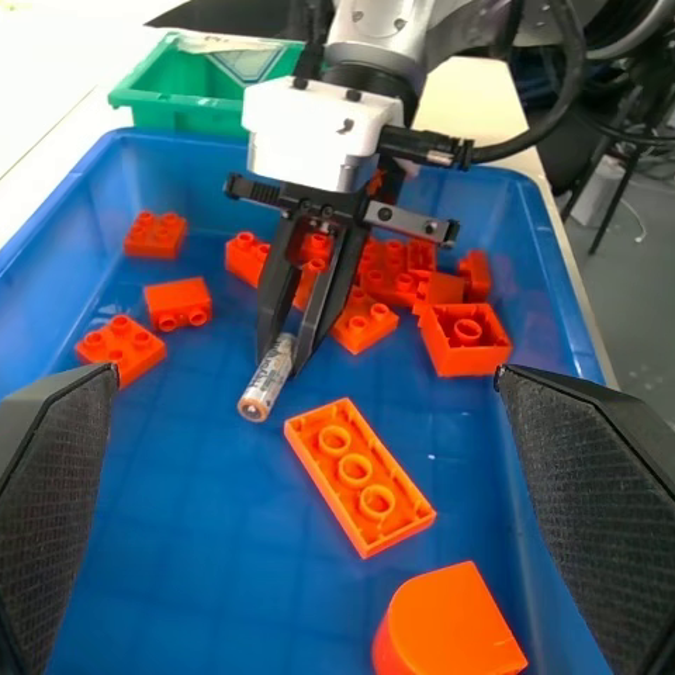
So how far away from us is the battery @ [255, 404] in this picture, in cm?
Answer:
about 22.3 centimetres
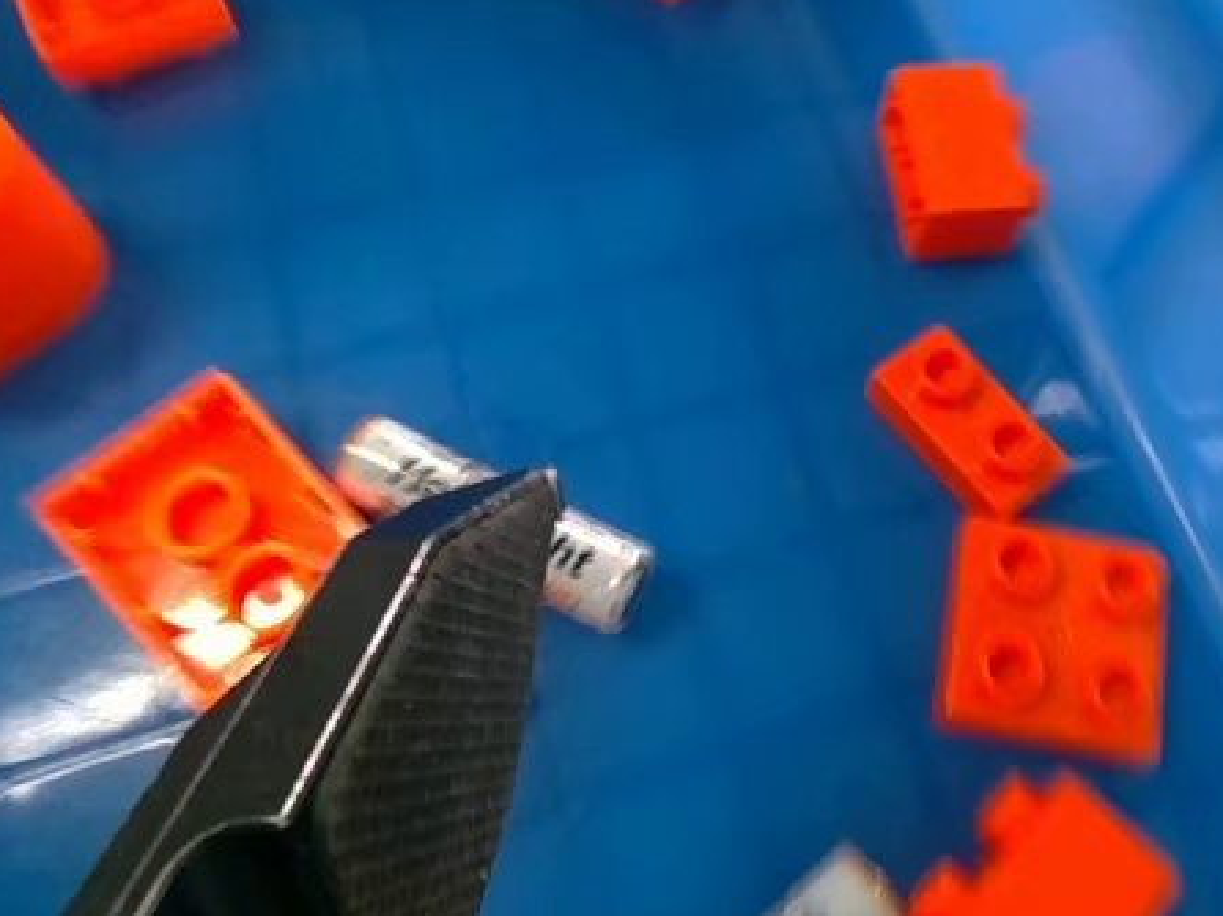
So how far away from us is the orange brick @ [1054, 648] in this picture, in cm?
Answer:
about 15.7 centimetres
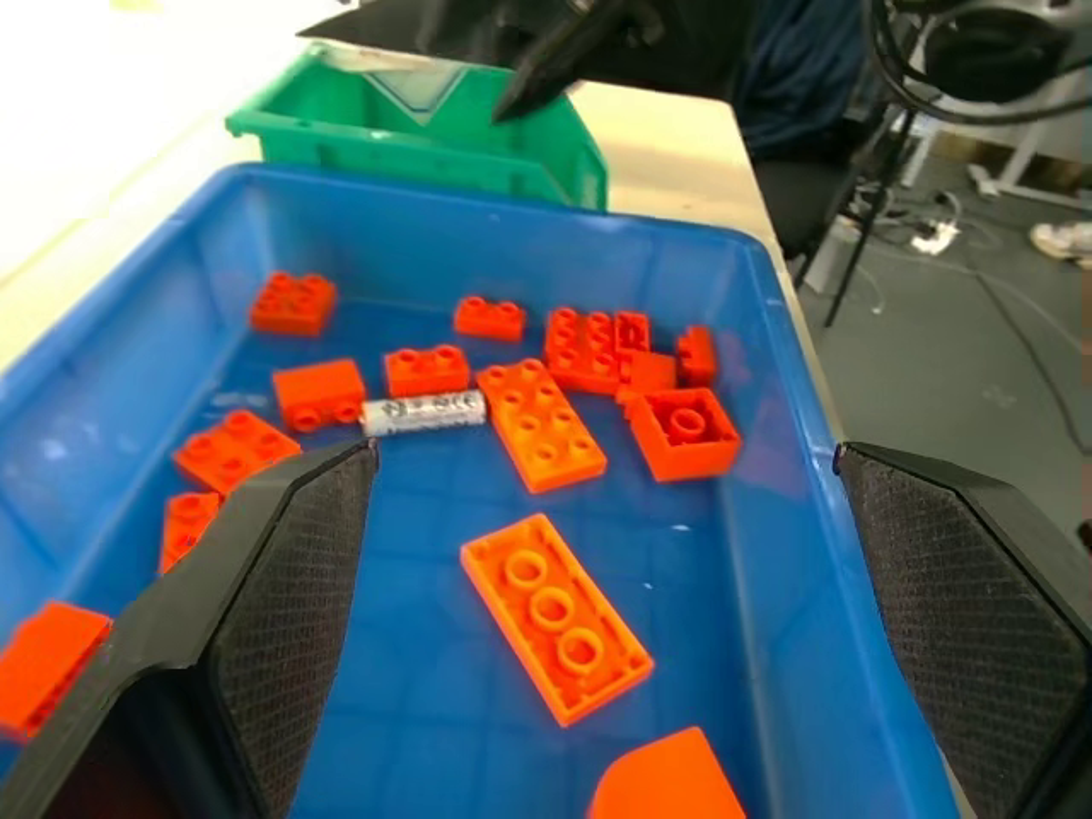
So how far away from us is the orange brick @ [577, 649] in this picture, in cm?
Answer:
about 19.1 centimetres
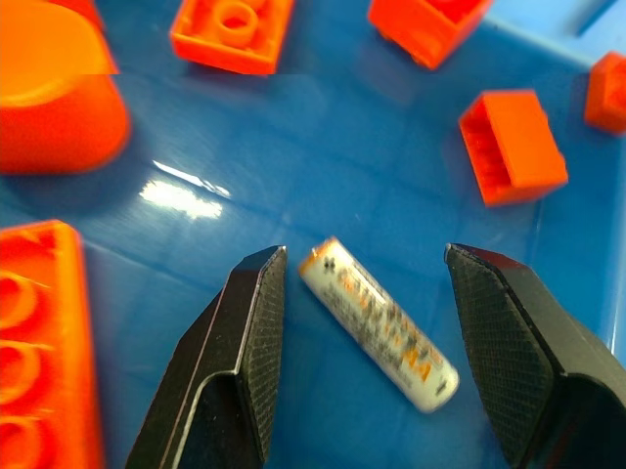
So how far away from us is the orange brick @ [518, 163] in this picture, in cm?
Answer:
about 11.4 centimetres
